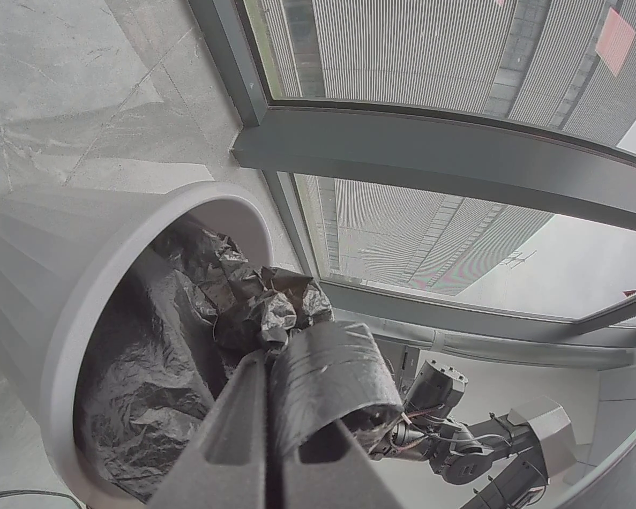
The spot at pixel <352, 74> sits 18.0 in from the camera.
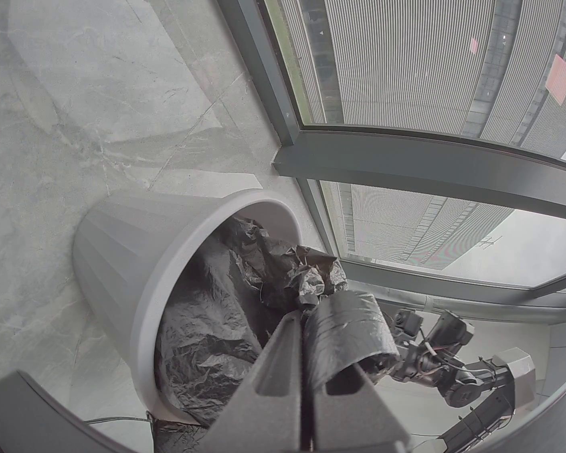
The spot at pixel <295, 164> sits 21.5 in from the camera.
